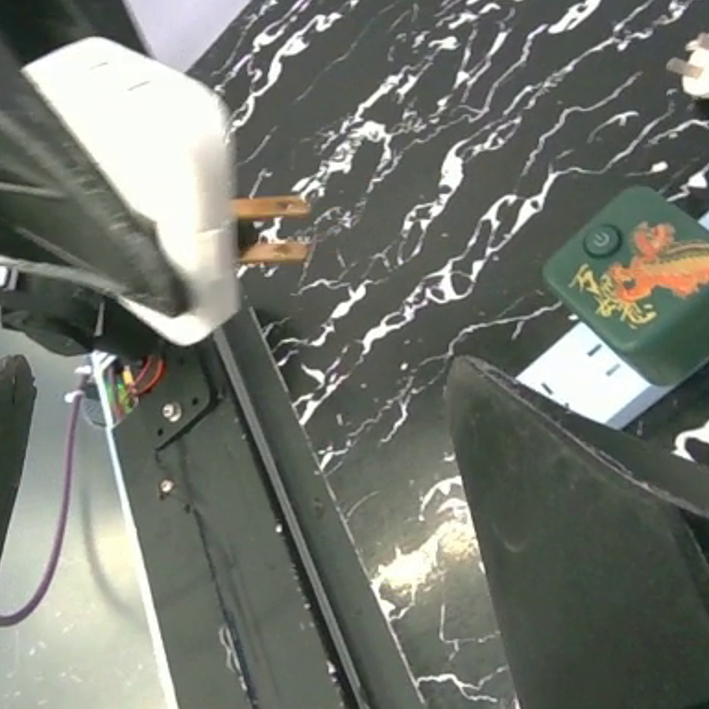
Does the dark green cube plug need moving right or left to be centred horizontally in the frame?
left
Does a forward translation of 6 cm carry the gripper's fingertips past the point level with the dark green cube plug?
no
